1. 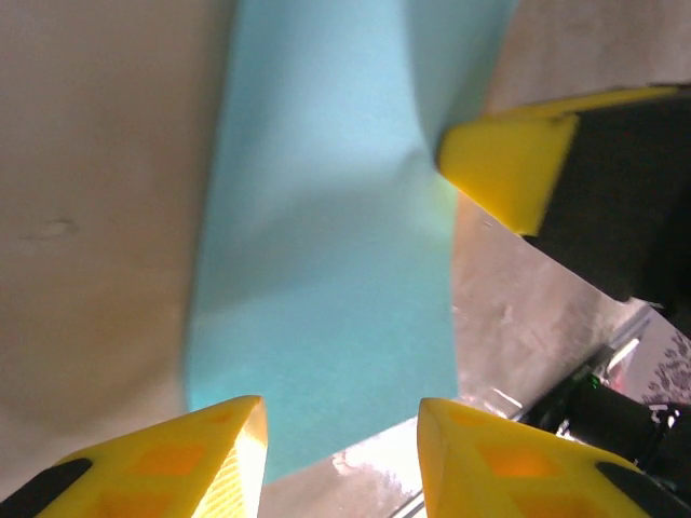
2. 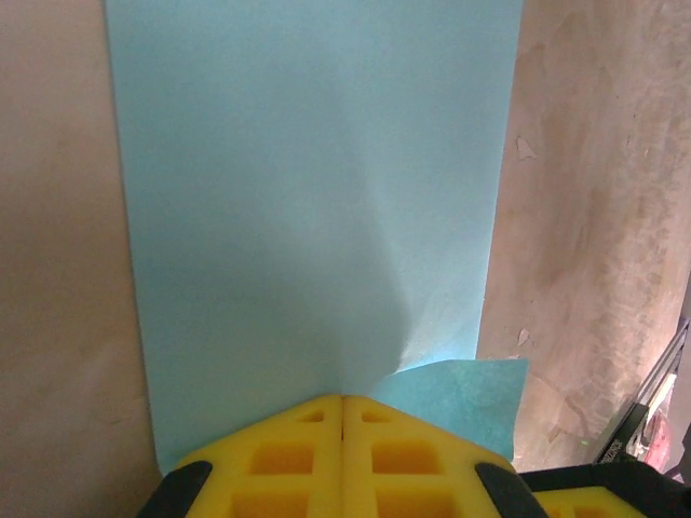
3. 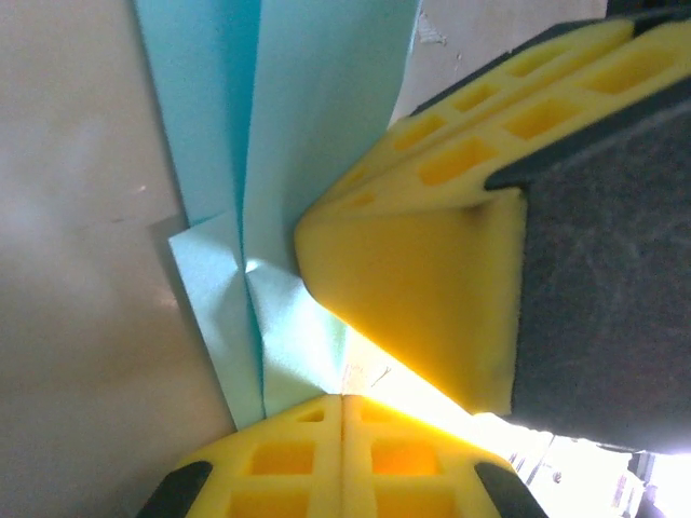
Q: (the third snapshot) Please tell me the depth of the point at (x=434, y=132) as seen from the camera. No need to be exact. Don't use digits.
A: Seven centimetres.
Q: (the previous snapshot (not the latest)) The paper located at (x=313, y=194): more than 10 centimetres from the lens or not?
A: No.
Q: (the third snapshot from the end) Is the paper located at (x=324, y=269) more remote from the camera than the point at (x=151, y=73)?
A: Yes.
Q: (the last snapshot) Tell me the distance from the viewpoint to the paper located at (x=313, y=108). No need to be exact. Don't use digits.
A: Seven centimetres.
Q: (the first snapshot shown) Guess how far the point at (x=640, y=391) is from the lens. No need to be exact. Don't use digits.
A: Sixty-five centimetres.
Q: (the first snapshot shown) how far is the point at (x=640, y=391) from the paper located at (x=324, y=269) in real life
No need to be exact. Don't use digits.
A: Seventy-four centimetres.
